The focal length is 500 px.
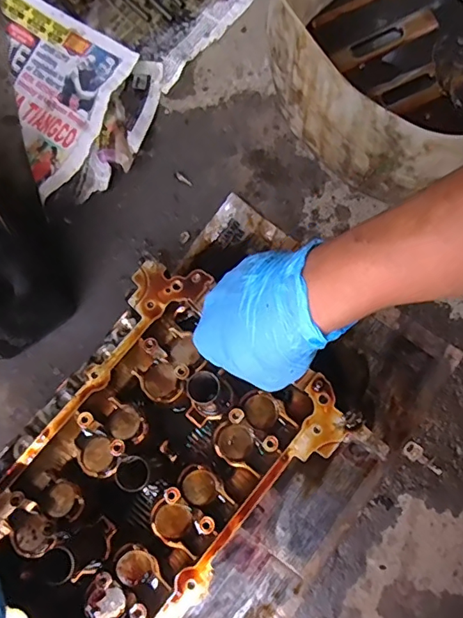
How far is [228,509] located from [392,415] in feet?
0.700

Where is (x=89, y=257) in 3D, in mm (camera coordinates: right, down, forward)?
(-164, -58, 595)

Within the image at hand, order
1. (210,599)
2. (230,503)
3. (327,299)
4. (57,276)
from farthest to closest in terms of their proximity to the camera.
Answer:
1. (57,276)
2. (210,599)
3. (230,503)
4. (327,299)

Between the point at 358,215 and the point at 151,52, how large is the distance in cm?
33.4

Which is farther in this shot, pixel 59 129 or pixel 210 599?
pixel 59 129

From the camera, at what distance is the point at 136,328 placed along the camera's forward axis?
44.7 centimetres

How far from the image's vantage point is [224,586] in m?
0.484

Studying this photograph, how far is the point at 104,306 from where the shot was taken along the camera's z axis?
0.580 metres

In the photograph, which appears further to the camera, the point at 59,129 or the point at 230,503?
the point at 59,129

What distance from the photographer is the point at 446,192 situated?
243mm

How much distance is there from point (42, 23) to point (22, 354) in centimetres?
39.7

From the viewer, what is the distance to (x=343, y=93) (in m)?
0.454

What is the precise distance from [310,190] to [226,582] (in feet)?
1.441

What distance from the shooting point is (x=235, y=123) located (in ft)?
2.070

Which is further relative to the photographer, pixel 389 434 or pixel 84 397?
pixel 389 434

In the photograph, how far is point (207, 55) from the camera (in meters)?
0.657

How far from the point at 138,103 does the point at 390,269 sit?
0.487 m

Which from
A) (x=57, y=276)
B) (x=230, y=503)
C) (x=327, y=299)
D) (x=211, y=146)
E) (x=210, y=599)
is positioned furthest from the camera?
(x=211, y=146)

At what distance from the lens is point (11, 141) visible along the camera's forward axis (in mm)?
625

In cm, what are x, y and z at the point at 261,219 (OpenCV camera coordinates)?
(3.6, -10.2, 58.7)

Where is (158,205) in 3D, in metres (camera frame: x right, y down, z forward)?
(-0.085, -0.122, 0.608)

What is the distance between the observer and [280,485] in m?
0.506

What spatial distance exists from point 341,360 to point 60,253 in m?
0.339
